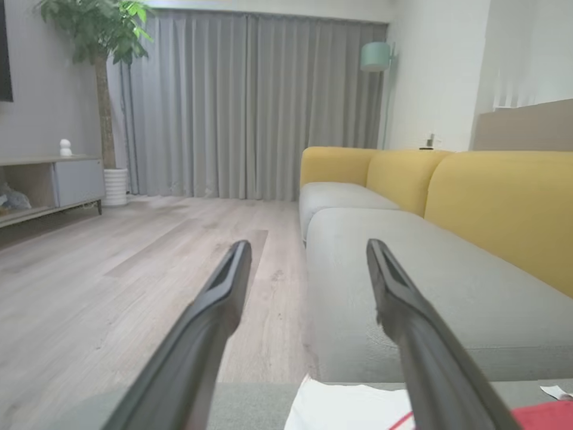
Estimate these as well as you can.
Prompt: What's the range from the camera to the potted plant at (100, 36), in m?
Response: 2.56 m.

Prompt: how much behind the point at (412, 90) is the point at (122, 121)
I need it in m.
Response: About 0.91 m.

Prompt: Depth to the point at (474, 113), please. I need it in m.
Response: Its depth is about 1.58 m.

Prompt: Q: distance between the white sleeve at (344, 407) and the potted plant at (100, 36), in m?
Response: About 3.28 m, straight-line.

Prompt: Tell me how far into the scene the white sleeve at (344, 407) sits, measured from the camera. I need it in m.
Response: It's about 0.30 m away.

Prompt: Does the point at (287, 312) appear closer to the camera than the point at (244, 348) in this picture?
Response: no

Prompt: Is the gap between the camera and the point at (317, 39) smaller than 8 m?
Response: yes

